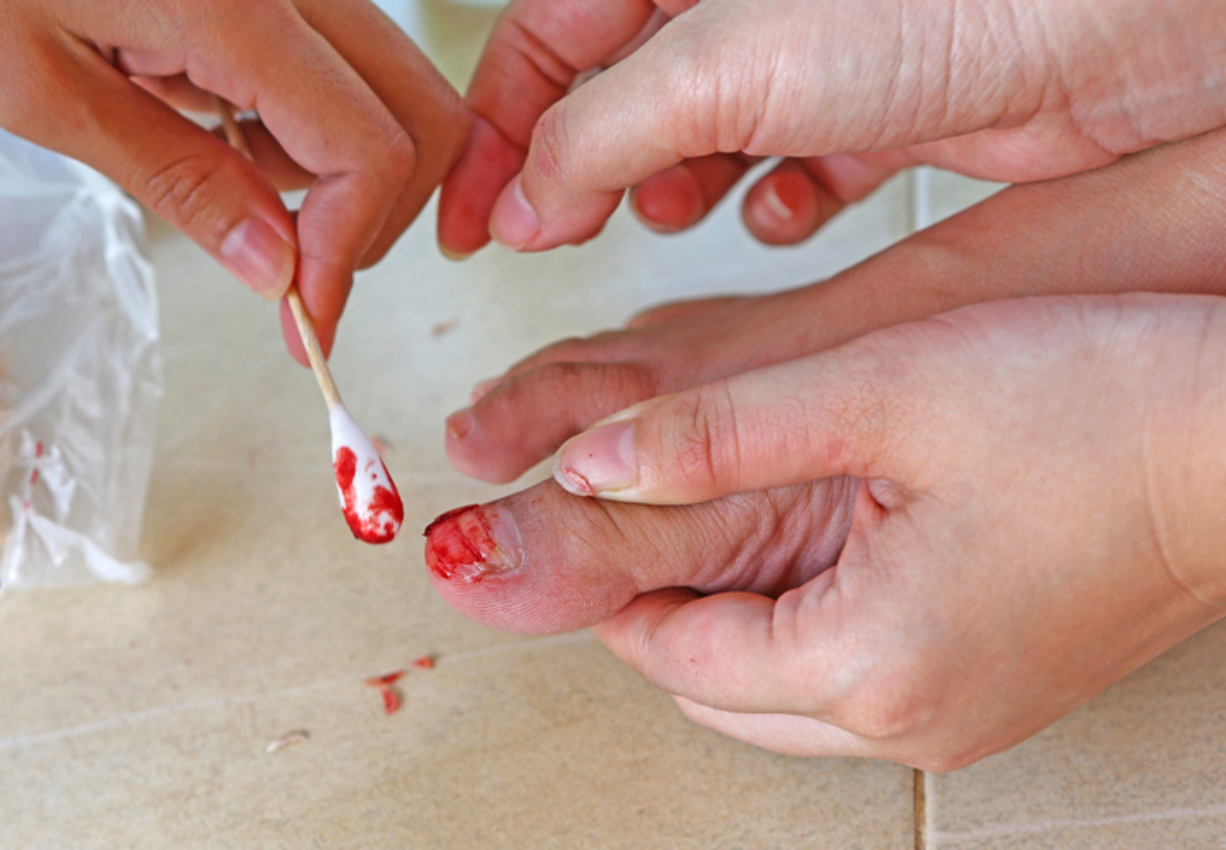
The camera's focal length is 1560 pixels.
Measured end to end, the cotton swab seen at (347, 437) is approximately 7.4 centimeters.
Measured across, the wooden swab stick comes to 0.2 centimeters.
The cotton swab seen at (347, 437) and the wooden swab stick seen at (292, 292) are 3.6 centimeters apart.
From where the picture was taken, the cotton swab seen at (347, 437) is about 24.2 centimeters away.
